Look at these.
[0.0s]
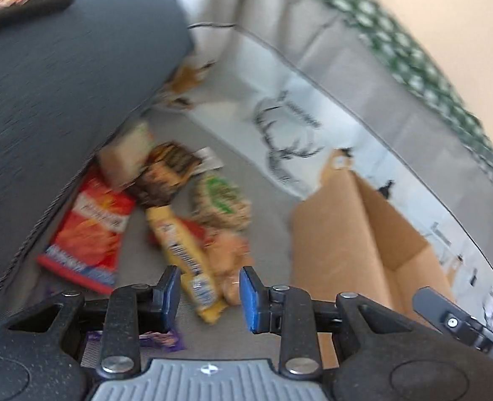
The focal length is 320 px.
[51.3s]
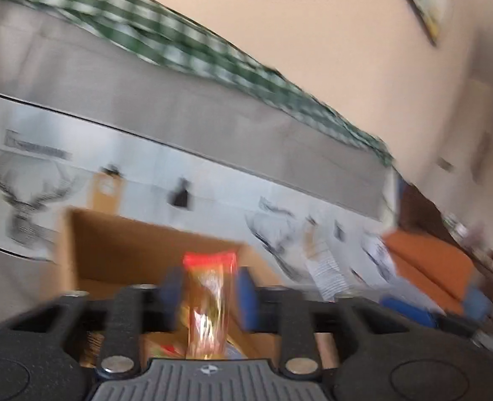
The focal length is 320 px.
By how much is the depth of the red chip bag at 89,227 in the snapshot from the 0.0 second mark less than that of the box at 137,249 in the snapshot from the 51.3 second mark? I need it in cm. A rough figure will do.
13cm
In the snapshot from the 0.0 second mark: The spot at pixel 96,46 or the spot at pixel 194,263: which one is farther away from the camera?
the spot at pixel 194,263
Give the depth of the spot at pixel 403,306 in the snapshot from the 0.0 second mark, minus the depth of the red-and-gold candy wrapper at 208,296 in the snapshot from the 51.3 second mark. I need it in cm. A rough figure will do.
39cm
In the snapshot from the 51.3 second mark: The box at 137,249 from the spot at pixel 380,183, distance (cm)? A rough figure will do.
roughly 116cm
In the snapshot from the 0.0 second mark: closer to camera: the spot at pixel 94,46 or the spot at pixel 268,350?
the spot at pixel 94,46
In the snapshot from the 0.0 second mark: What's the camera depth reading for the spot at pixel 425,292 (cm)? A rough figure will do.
roughly 19cm
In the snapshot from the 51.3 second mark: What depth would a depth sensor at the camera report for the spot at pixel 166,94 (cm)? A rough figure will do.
roughly 60cm
